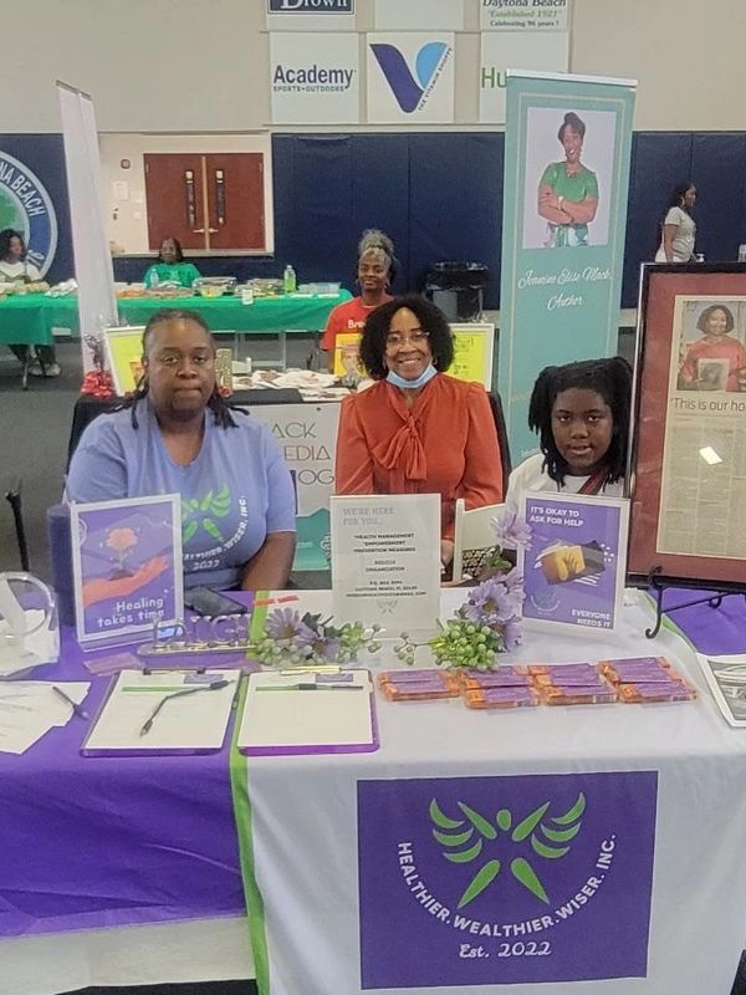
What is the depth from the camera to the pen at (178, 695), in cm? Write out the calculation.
Edge pixels: (139, 733), (230, 679)
Physical span across the line of sight ≈ 14.7 cm
Apparent span = sqrt((230 - 139)^2 + (733 - 679)^2) = 106 px
Focal length ≈ 1000 px
Distance = focal length * physical span / apparent span = 1000 * 14.7 / 106 = 138.7 cm
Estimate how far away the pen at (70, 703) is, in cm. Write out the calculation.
Edge pixels: (56, 684), (85, 719)
Physical span across the line of sight ≈ 6.3 cm
Apparent span = sqrt((85 - 56)^2 + (719 - 684)^2) = 45 px
Distance = focal length * physical span / apparent span = 1000 * 6.3 / 45 = 140.0 cm
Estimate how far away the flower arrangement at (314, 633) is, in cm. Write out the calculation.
Edge pixels: (251, 637), (378, 637)
Physical span across the line of sight ≈ 19.1 cm
Apparent span = 378 - 251 = 127 px
Distance = focal length * physical span / apparent span = 1000 * 19.1 / 127 = 150.4 cm
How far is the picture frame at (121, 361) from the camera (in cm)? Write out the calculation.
Edge pixels: (124, 326), (124, 396)
Physical span across the line of sight ≈ 25.9 cm
Apparent span = 396 - 326 = 70 px
Distance = focal length * physical span / apparent span = 1000 * 25.9 / 70 = 370.0 cm
